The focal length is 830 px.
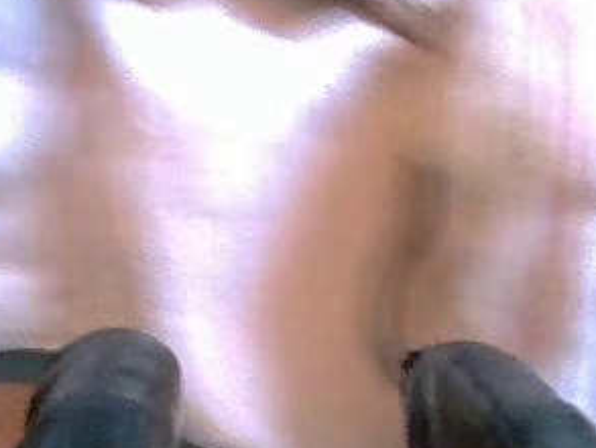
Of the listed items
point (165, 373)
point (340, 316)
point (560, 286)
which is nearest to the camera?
point (165, 373)

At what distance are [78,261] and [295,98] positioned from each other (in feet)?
0.231

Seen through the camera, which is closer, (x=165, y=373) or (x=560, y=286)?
(x=165, y=373)

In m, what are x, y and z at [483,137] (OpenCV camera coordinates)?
(0.040, -0.018, 0.185)

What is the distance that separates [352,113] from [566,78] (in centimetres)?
5.0

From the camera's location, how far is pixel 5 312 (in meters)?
0.217

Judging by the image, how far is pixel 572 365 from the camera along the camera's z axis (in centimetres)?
18.3

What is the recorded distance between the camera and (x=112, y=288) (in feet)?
0.683

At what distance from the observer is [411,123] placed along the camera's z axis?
0.199 metres

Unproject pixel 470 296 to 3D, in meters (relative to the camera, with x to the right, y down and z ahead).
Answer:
(0.038, 0.017, 0.185)

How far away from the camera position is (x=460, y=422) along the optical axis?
0.269 feet

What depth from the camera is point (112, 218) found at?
0.209m

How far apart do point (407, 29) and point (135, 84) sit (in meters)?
0.069

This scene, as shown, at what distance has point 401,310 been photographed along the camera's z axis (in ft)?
0.653

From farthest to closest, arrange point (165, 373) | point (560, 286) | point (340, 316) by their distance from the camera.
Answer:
point (340, 316), point (560, 286), point (165, 373)

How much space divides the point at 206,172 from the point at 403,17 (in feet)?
0.200

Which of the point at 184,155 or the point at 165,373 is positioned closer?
the point at 165,373

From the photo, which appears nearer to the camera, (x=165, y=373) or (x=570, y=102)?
(x=165, y=373)

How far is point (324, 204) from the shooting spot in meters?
0.207

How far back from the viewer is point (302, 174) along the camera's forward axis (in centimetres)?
20.8

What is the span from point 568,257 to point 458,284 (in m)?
0.024

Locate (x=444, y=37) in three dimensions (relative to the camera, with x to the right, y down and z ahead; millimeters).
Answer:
(34, -43, 198)

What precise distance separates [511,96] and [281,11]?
0.207 ft
